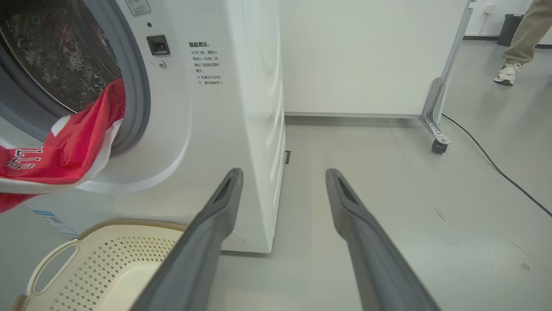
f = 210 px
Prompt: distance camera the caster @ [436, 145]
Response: 0.739 meters

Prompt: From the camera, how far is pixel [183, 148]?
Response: 0.310 meters

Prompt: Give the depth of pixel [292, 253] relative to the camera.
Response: 0.504 meters

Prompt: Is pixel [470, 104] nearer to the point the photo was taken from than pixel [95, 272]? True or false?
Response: false

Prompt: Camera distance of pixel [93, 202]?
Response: 0.411 meters

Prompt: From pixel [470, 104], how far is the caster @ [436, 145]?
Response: 0.582 meters

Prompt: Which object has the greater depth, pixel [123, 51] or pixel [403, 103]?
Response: pixel [403, 103]

